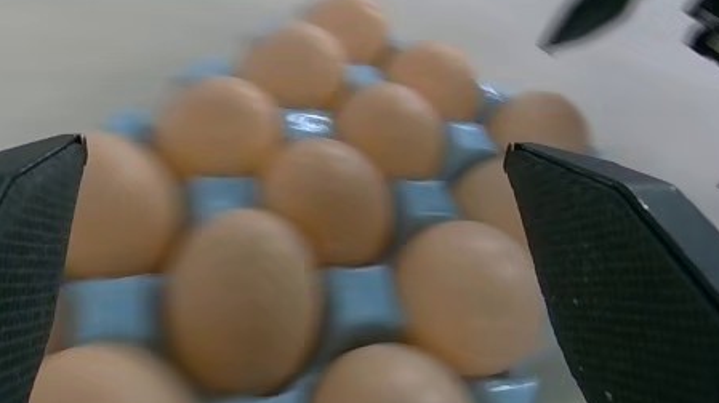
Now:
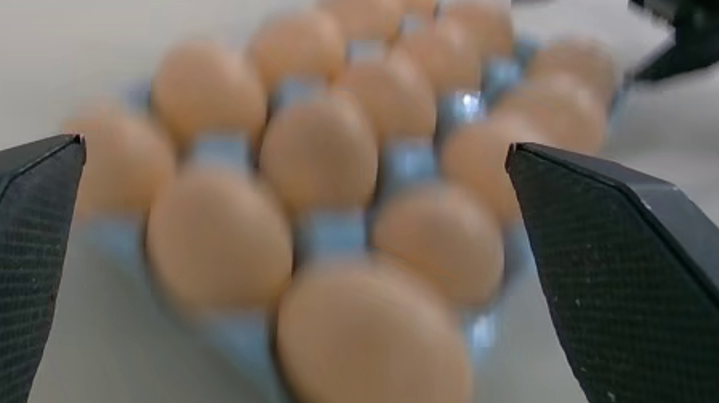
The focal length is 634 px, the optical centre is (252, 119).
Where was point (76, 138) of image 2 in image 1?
on the gripper
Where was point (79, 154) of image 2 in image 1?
on the gripper
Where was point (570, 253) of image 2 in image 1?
on the gripper
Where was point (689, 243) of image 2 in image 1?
on the gripper
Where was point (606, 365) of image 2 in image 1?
on the gripper
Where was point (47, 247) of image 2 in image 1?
on the gripper
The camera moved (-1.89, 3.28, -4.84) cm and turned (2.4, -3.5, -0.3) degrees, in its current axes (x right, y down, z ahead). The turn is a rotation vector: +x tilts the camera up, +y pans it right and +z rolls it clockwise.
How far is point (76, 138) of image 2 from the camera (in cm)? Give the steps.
Same point in image 1: it moves with the camera, so can't triangulate
Depth by eye ≈ 10.1 cm
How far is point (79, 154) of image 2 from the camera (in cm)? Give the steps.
Same point in image 1: it moves with the camera, so can't triangulate
Depth by eye ≈ 10.2 cm
